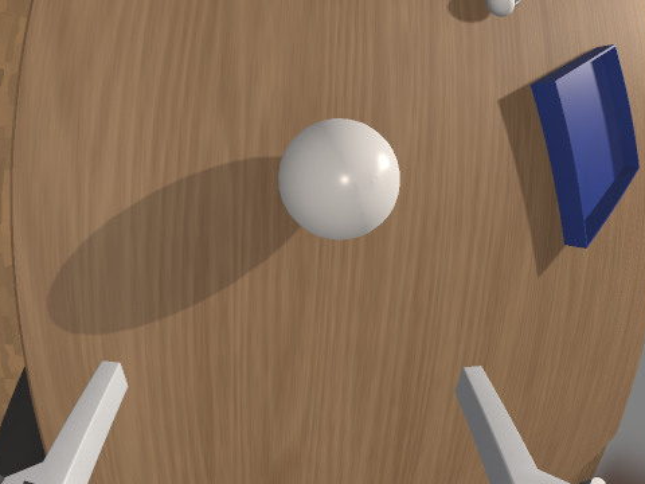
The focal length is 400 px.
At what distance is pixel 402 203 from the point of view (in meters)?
0.243

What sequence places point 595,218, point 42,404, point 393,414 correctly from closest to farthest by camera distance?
point 42,404, point 393,414, point 595,218

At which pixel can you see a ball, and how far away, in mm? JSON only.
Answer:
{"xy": [339, 179], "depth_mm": 158}

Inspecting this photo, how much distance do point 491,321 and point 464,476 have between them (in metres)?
0.167

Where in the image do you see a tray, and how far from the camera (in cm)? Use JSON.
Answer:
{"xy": [591, 140], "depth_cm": 36.7}

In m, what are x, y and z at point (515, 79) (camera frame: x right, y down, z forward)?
(0.162, -0.133, 0.290)

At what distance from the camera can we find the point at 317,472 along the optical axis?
0.242 meters

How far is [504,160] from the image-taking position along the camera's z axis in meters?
0.290

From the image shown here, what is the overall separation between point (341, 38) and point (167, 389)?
0.701 ft

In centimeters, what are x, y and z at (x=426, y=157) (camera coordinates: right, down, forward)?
(6.7, -5.4, 24.9)

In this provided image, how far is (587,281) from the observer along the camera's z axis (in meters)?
0.401

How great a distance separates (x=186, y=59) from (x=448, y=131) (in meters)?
0.173

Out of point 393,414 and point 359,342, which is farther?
point 393,414

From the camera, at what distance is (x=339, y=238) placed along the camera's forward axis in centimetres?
18.2

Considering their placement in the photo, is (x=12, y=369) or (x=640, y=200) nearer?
(x=640, y=200)

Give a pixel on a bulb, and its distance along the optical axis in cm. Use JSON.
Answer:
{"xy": [501, 6], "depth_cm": 25.0}

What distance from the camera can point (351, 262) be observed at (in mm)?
230

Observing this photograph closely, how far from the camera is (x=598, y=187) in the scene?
0.385 meters

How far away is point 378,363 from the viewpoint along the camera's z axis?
252 mm
